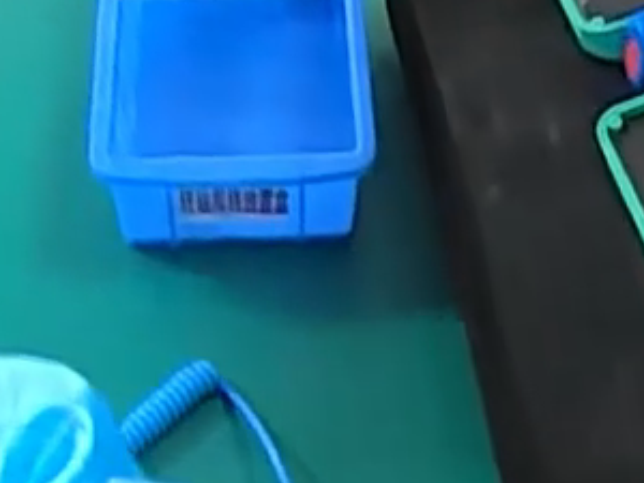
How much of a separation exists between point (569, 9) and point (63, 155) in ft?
1.708

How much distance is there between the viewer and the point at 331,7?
1.801 ft

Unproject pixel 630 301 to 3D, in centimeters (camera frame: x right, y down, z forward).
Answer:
(9.1, 1.8, 38.8)

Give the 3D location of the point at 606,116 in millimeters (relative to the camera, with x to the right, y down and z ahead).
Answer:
(87, -38, 402)

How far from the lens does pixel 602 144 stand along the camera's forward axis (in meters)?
0.401

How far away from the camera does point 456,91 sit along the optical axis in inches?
18.03

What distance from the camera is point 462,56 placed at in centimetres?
46.4

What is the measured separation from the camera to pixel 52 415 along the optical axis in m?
0.321

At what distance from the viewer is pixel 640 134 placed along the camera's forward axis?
16.07 inches

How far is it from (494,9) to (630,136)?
0.285 ft

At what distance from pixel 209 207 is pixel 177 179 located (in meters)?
0.027

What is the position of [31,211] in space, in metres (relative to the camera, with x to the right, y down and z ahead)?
(-0.203, -0.021, 0.917)

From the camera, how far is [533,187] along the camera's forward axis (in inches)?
16.56

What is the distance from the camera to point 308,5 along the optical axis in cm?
54.9

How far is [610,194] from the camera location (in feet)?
1.313
